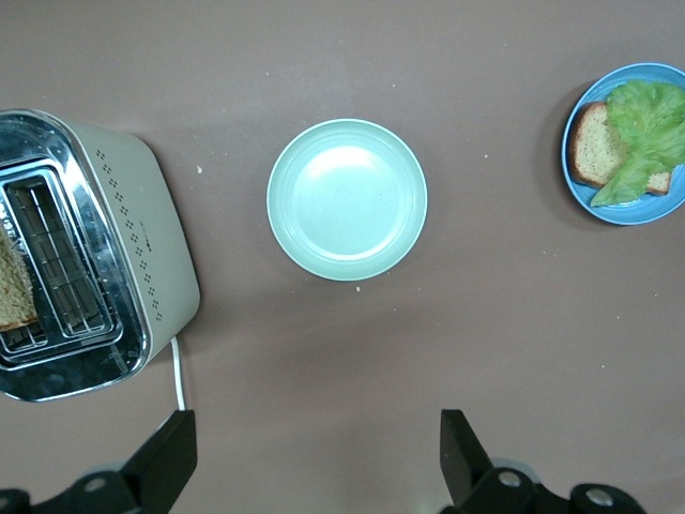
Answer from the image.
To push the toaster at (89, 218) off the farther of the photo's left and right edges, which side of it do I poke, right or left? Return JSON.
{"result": "left"}
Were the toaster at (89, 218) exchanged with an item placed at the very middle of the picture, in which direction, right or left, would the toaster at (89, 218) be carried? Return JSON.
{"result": "right"}
